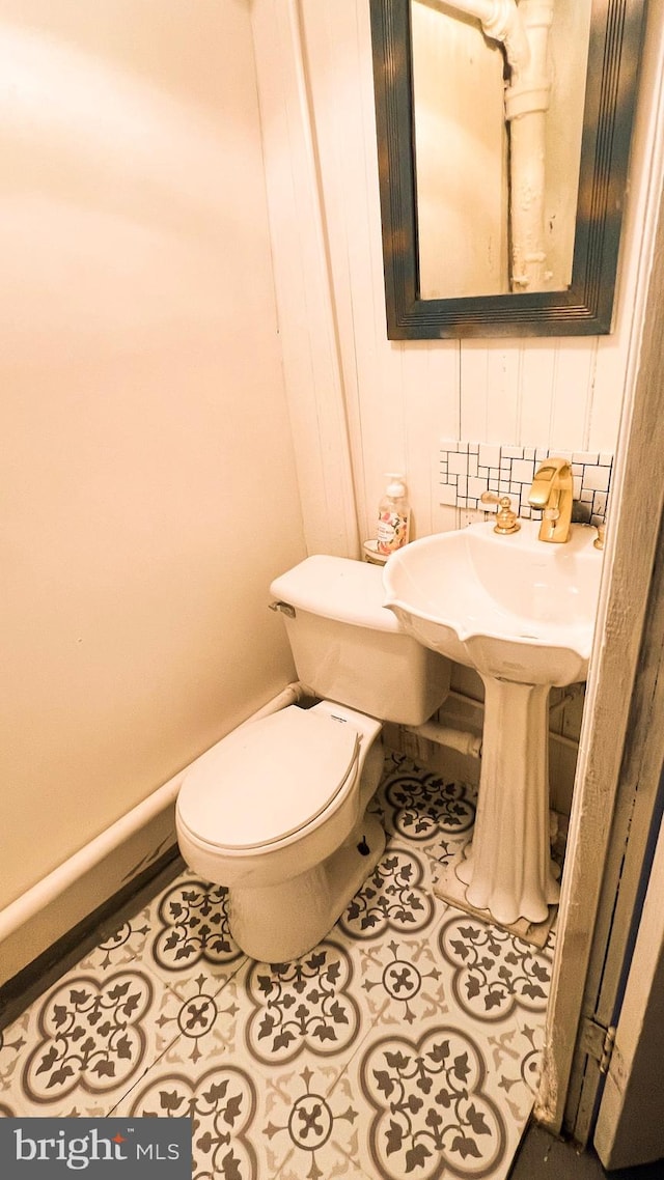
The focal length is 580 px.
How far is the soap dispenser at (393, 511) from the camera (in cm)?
148.1
